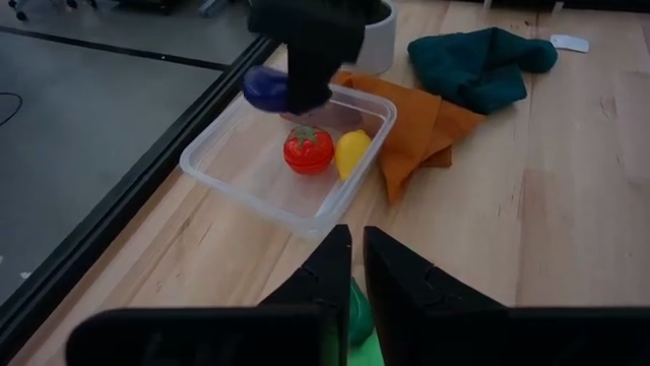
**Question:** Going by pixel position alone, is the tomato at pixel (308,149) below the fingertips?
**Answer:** no

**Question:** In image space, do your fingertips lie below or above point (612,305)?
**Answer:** above

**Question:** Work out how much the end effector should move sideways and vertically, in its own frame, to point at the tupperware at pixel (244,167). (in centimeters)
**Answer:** 11.0 cm left, 5.7 cm down

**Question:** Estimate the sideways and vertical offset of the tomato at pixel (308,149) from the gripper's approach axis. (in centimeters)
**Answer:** 3.0 cm left, 2.4 cm down

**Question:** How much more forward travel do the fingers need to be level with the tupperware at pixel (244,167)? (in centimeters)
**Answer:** about 28.1 cm

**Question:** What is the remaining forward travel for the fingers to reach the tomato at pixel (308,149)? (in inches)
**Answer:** about 9.1 in

